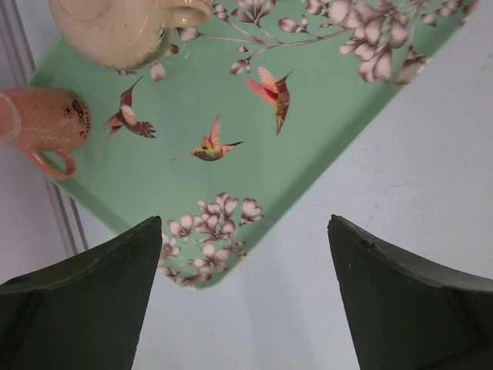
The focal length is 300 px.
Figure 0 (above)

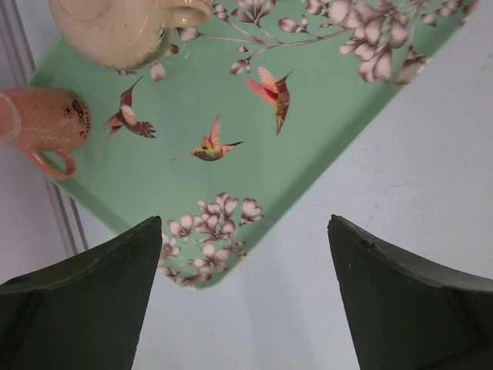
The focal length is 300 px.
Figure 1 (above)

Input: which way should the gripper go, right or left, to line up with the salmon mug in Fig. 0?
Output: left
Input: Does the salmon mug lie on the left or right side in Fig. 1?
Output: left
